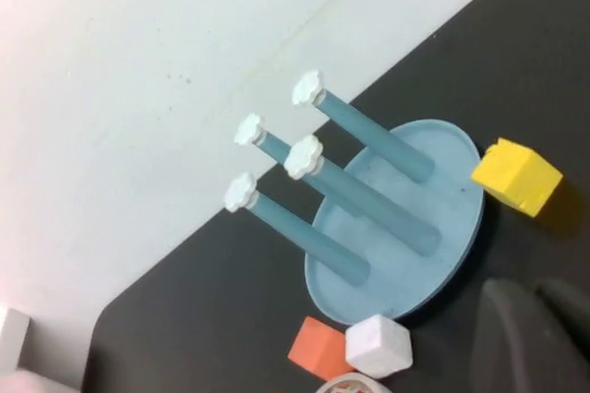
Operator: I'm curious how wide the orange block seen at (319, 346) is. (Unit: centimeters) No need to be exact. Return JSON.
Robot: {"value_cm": 3}
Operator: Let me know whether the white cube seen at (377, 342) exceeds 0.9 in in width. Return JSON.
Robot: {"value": true}
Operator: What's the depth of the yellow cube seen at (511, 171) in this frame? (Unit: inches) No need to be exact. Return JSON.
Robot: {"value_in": 14}
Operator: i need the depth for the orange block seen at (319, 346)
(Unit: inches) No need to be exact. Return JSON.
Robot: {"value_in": 16}
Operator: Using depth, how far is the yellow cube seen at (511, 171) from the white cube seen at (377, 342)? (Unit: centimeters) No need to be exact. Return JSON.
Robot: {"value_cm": 11}
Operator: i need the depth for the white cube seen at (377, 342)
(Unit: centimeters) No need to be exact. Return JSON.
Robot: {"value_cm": 35}
